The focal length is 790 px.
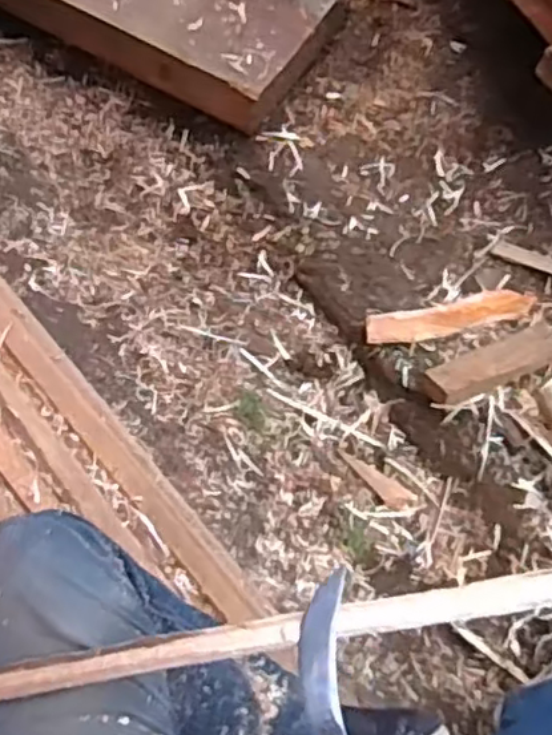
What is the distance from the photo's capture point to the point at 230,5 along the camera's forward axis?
1322 millimetres

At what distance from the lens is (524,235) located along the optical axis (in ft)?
4.386

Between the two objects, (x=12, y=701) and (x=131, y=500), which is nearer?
(x=12, y=701)

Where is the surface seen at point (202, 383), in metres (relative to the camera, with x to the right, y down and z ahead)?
(-0.124, 0.028, 1.264)

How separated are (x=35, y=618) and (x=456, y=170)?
1.099m

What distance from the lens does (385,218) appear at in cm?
134.2

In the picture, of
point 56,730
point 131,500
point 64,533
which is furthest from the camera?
point 131,500

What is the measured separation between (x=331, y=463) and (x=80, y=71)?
0.882 m

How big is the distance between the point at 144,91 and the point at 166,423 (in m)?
0.669

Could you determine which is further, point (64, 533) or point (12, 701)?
point (64, 533)

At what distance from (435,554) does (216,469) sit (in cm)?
35.6

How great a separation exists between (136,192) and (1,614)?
1021mm

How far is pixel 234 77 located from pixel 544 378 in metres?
0.668

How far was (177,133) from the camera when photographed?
56.71 inches

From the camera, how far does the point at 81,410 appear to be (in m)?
0.969

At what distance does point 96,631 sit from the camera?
524mm

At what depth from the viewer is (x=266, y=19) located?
1.316m

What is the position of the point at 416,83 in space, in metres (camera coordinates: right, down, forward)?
(0.228, -0.482, 1.432)

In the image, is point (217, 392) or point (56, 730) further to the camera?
point (217, 392)

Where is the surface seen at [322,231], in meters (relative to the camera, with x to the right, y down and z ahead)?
(0.066, -0.218, 1.329)

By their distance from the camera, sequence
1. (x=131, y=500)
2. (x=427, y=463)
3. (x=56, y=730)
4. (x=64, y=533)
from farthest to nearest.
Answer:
(x=427, y=463), (x=131, y=500), (x=64, y=533), (x=56, y=730)

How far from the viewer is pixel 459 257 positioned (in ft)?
4.332

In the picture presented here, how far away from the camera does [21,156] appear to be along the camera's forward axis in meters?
1.392
